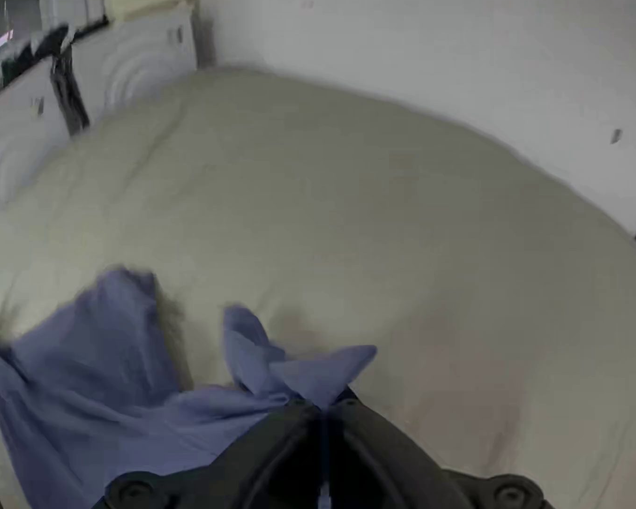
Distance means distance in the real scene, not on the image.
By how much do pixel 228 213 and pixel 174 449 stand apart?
26.3 cm

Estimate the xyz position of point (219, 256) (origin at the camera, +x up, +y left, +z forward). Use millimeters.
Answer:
(-1, 108, 278)

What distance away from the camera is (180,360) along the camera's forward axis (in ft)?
0.66

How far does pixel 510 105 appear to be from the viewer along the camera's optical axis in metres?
0.49

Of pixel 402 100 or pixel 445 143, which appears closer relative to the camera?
pixel 445 143

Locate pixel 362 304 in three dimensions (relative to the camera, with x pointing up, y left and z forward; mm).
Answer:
(-47, -41, 242)

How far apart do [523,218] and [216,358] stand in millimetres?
461

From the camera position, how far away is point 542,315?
0.23 metres

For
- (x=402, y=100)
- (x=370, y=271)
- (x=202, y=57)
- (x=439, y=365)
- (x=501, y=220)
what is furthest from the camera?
(x=202, y=57)

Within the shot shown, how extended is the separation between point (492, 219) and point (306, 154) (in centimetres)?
30.3

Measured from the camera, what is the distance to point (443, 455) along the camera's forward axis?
0.15 m

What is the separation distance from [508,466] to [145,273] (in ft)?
1.33

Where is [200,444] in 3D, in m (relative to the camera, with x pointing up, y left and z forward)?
(-0.133, 0.086, 0.145)

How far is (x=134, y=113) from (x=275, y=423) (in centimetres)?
97.3

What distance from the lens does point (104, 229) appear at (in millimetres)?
311

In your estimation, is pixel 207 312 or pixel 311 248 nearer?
pixel 207 312

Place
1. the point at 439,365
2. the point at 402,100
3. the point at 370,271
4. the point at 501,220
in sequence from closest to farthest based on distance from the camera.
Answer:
1. the point at 439,365
2. the point at 370,271
3. the point at 501,220
4. the point at 402,100

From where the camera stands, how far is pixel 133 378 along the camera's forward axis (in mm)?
179

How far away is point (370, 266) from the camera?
0.27 m

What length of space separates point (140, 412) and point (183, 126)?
57.3cm

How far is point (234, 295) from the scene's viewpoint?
247mm

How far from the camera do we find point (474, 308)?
23.8cm
